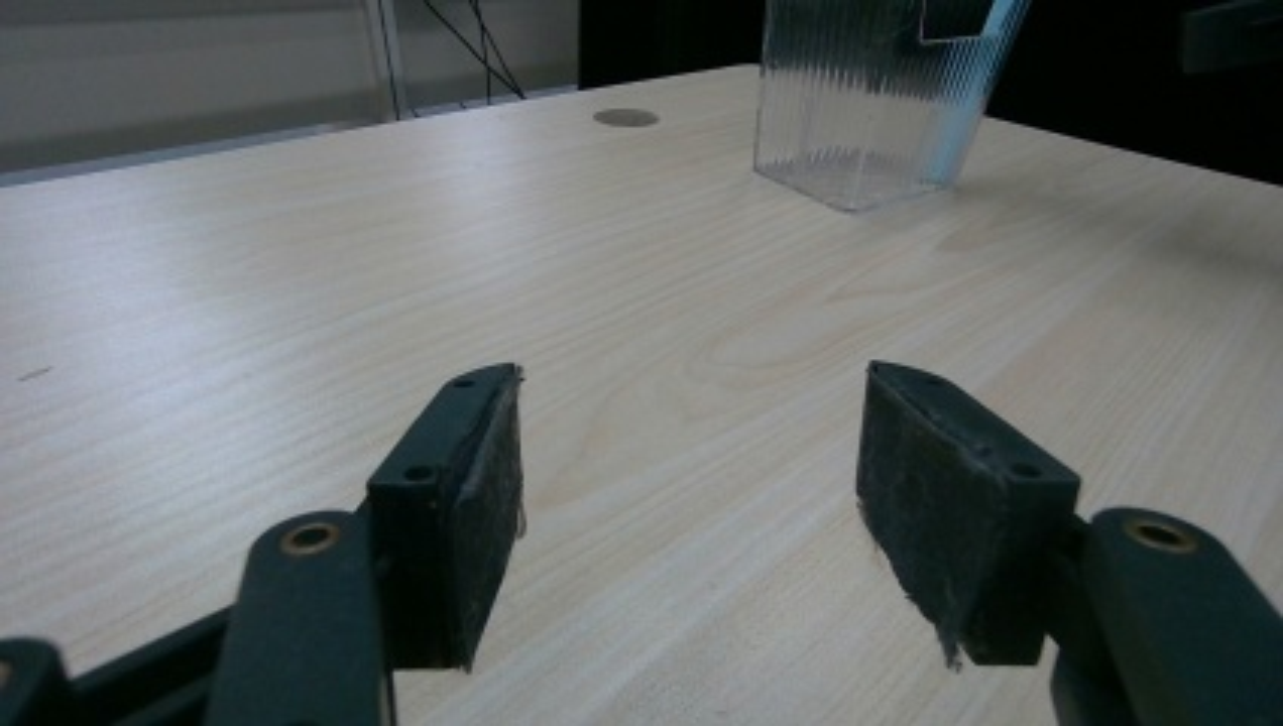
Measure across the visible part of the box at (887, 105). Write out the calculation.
True size ≈ 12.2 cm
Edges: (757, 105), (984, 105)
Apparent size = 984 − 757 = 227 px
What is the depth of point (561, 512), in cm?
17.1
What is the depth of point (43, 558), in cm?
14.9
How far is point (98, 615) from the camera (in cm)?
13.9
